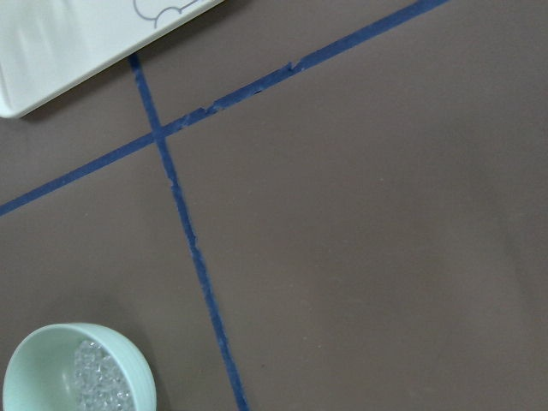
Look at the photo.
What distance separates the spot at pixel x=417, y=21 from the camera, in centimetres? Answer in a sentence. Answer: It's roughly 28.3 centimetres from the lens.
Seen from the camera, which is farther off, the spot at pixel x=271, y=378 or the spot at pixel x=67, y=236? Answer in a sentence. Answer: It would be the spot at pixel x=67, y=236.
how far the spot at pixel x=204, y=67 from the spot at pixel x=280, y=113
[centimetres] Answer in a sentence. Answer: They're about 8.1 centimetres apart.
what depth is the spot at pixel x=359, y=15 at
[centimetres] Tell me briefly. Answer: Roughly 29.6 centimetres from the viewpoint.
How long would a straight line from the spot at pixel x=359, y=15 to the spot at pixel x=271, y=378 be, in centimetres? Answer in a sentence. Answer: It comes to 28.8 centimetres.
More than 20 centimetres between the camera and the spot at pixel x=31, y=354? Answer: Yes.
